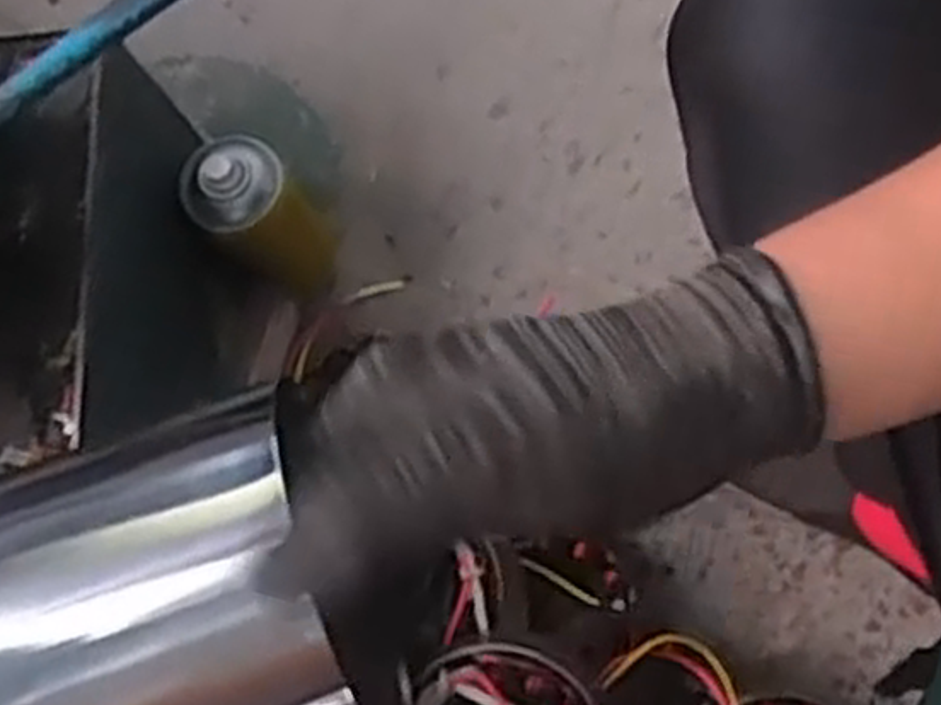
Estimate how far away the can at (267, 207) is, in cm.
86.3
